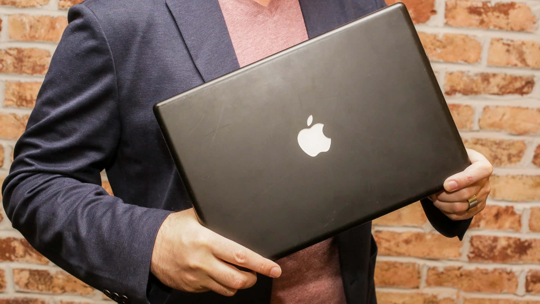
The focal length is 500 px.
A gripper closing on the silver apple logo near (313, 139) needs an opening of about 4.4 centimetres.
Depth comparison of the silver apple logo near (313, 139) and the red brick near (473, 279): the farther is the red brick.
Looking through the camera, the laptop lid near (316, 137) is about 58.9 centimetres away.
